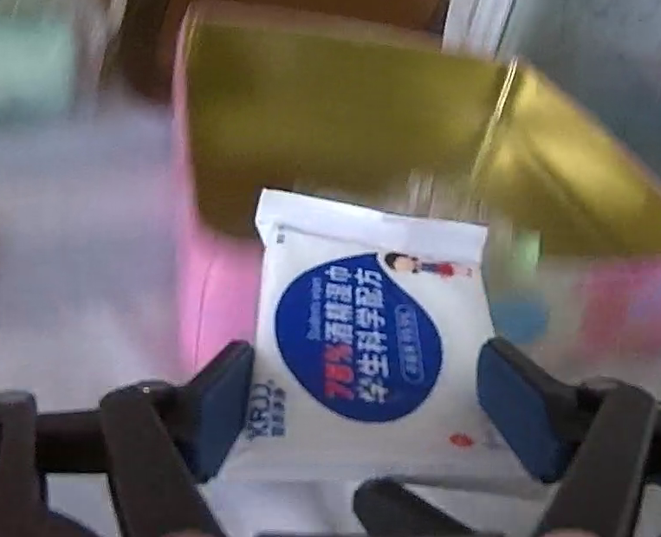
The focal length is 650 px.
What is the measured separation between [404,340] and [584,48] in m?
0.558

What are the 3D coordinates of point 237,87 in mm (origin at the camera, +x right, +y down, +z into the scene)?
(-74, -140, 489)

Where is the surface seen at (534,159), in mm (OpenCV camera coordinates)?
(172, -91, 525)

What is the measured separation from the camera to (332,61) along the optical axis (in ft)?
1.652

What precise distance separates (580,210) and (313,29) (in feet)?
0.827

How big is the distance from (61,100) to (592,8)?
49.9 cm

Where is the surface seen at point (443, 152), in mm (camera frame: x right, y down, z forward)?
(98, -100, 549)

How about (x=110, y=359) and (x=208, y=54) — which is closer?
(x=110, y=359)

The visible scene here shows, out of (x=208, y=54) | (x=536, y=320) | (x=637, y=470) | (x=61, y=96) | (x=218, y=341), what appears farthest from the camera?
(x=208, y=54)

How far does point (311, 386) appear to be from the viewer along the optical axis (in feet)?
0.450

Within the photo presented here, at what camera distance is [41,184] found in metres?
0.357

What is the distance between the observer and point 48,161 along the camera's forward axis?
1.239 ft

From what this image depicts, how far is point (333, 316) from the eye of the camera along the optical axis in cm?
14.7

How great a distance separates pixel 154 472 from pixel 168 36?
0.501 meters

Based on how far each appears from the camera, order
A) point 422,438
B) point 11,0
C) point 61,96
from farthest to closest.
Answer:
point 61,96 > point 11,0 > point 422,438

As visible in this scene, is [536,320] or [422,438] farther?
[536,320]

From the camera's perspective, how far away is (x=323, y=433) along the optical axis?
0.433 ft

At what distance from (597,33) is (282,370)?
1.890ft

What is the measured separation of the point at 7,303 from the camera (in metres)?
0.279

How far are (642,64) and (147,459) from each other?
23.86 inches

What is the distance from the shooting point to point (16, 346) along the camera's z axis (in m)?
0.262

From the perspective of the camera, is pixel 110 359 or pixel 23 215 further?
pixel 23 215

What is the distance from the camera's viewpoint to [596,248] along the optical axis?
44.1 cm
